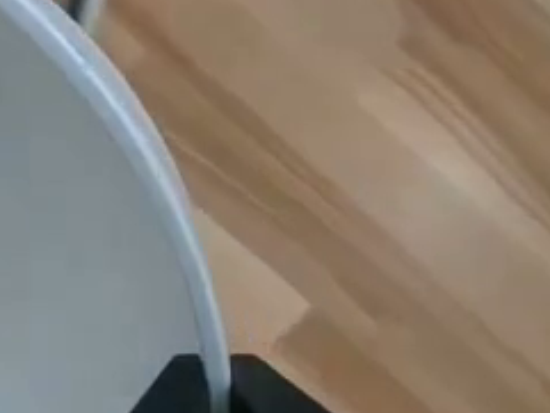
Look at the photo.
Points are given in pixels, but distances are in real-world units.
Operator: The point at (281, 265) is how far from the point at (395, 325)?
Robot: Roughly 6.4 cm in a straight line.
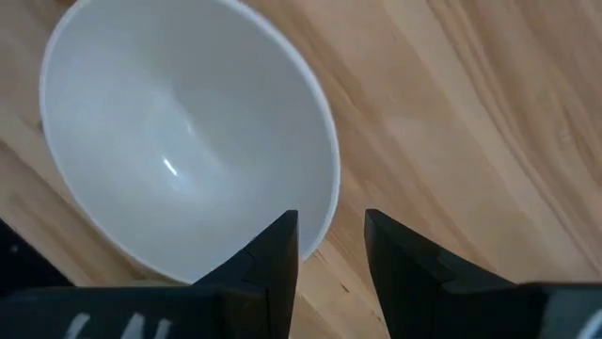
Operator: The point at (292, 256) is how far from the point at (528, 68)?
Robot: Roughly 16.3 cm in a straight line.
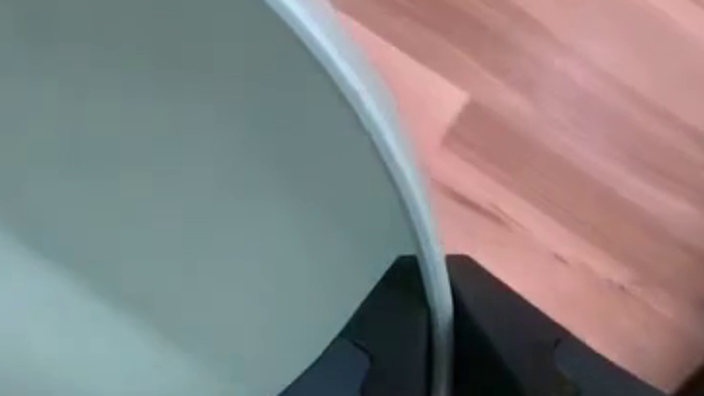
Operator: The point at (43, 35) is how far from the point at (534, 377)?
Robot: Roughly 10.3 cm in a straight line.
